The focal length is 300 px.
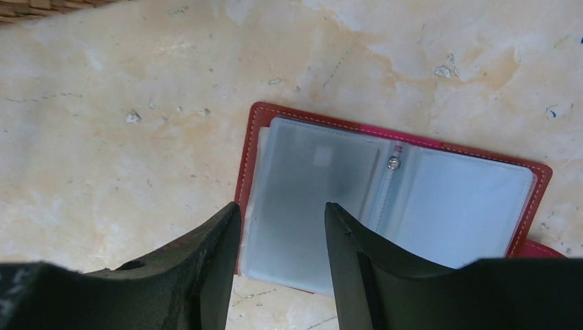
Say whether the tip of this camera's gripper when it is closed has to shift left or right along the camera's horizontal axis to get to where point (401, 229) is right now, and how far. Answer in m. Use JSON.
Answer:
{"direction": "right", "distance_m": 0.063}

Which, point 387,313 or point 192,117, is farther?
point 192,117

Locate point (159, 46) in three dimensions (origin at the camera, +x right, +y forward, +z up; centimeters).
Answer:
(-7.2, 15.9, 6.5)

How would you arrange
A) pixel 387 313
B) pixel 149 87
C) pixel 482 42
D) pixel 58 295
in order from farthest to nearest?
pixel 149 87
pixel 482 42
pixel 387 313
pixel 58 295

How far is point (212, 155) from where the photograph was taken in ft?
0.558

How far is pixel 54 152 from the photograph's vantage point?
0.590ft

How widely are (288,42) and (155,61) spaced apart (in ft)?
0.241

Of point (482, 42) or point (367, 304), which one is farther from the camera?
point (482, 42)

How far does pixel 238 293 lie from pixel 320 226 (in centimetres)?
7.4

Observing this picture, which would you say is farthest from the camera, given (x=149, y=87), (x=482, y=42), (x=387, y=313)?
(x=149, y=87)

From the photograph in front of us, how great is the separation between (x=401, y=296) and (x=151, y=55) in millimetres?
167

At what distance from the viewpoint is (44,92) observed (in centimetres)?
17.2

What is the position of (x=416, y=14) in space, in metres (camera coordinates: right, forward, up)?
(0.061, 0.144, 0.075)

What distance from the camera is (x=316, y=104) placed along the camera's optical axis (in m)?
0.158

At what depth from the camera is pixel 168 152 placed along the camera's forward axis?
0.173 m

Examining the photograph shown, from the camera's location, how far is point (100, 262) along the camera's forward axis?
0.195 m

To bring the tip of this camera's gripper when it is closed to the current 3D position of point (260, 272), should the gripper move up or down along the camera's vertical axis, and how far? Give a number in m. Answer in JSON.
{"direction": "down", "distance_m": 0.041}

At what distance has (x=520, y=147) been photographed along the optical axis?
0.153 metres

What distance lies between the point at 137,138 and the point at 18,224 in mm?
109

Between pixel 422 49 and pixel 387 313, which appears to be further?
pixel 422 49

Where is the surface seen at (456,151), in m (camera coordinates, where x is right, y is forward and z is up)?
(0.085, 0.153, 0.008)

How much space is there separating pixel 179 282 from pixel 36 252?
0.660 feet

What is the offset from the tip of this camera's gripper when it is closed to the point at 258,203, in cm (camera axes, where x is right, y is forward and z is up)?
(-1.4, 1.4, 0.0)

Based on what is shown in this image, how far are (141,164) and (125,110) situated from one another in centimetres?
3.2

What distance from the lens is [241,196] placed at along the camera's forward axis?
0.169 metres

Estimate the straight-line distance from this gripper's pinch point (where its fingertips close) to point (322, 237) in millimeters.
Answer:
31

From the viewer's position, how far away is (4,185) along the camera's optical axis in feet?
0.619
